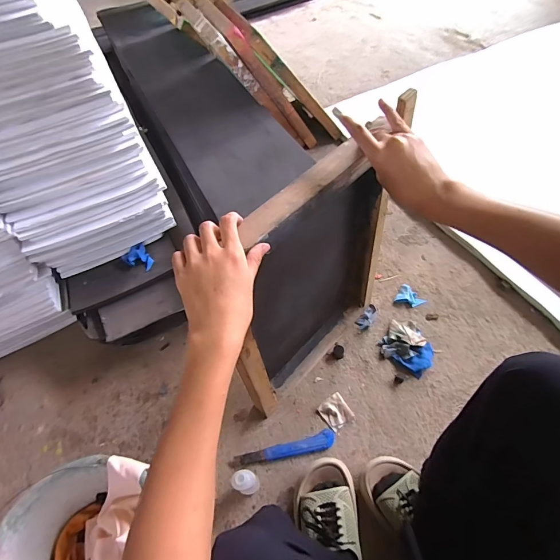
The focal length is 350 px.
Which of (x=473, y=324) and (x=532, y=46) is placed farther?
(x=532, y=46)

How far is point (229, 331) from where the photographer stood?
30.5 centimetres

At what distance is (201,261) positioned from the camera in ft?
1.085

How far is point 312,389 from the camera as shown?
73.3 centimetres

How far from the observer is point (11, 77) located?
22.18 inches

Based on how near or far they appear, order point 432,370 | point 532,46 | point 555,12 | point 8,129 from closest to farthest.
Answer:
1. point 8,129
2. point 432,370
3. point 532,46
4. point 555,12

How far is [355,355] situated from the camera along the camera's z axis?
778mm

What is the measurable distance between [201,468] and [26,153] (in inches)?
26.52

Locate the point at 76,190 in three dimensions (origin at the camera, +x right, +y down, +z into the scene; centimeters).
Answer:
(-41.9, -18.3, 72.0)

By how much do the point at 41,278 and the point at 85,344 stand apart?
0.571 feet

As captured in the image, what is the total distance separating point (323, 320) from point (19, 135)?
67.1 centimetres

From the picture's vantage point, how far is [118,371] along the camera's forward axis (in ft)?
2.594

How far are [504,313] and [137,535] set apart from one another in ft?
2.740

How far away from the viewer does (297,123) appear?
115.2cm

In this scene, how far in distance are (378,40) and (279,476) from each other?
1.847m

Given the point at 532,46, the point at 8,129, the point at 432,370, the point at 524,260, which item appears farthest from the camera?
the point at 532,46

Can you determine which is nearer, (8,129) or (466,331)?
(8,129)

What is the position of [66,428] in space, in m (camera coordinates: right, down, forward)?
(-0.443, 0.309, 0.727)

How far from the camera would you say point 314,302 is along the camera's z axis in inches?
28.05

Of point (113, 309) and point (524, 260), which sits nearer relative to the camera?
point (524, 260)

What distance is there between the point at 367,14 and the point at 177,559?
2305mm

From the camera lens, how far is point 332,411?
27.54 inches

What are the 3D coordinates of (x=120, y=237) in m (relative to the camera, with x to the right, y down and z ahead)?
(-0.367, -0.097, 0.805)
